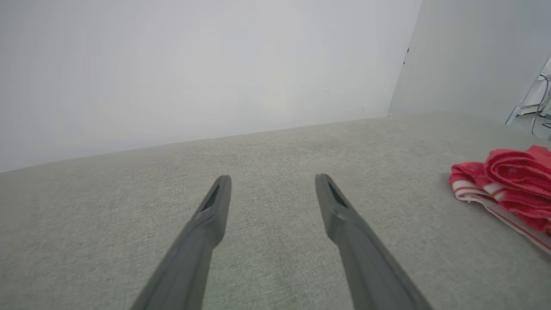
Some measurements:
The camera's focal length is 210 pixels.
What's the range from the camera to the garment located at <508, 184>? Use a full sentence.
The z-distance from the camera to the garment located at <508, 184> is 7.2 inches.

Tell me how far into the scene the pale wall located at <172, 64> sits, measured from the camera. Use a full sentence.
The pale wall located at <172, 64> is at a depth of 16.6 inches.

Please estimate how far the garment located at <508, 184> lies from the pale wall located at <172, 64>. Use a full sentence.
Between the garment located at <508, 184> and the pale wall located at <172, 64>, the distance is 20.4 inches.

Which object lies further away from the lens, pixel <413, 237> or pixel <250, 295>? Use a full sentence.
Measured from the camera, the farther of pixel <413, 237> and pixel <250, 295> is pixel <413, 237>.

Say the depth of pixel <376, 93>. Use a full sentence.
Pixel <376, 93> sits 26.5 inches from the camera.

